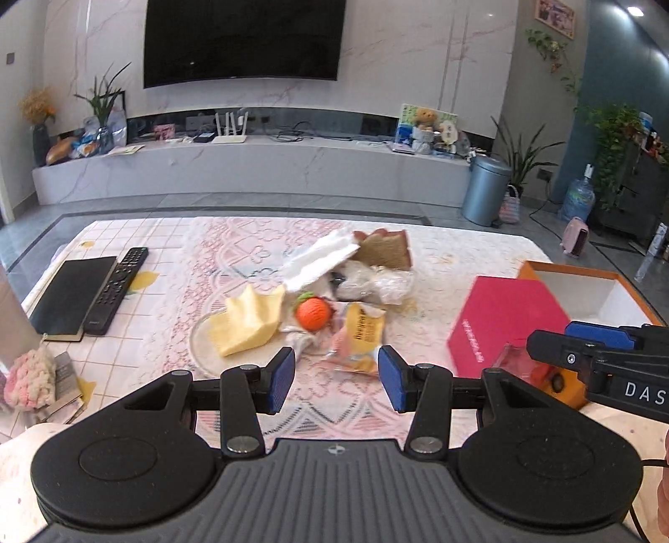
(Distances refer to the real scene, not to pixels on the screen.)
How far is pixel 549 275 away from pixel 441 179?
5.022ft

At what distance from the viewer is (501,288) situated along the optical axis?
13.43 inches

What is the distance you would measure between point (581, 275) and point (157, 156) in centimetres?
199.9

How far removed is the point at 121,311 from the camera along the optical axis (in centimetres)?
39.8

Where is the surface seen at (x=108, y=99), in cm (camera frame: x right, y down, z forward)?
(-147.1, -113.8, 140.9)

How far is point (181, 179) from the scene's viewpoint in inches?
65.81

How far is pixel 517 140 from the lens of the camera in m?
1.90

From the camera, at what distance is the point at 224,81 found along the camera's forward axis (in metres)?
1.58

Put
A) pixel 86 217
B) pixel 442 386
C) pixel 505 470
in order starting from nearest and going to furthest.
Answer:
pixel 505 470 → pixel 442 386 → pixel 86 217

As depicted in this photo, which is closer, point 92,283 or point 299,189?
point 92,283

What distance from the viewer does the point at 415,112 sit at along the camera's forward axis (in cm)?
176.0

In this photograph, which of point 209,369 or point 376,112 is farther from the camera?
point 376,112

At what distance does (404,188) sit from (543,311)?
1629 millimetres

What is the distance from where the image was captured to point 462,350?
37.2 centimetres

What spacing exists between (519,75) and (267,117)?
180.5cm

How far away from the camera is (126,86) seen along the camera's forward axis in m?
1.47

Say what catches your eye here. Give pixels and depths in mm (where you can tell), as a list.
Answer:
- yellow snack packet (360, 339): 367 mm
- brown sponge slice (385, 249): 462 mm
- clear plastic bag (377, 282)
- grey bin (486, 190): 1650 mm
- TV remote (119, 288): 417 mm
- black notebook (71, 295): 388 mm

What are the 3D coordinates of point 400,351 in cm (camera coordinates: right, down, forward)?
(8.7, 10.6, 40.0)
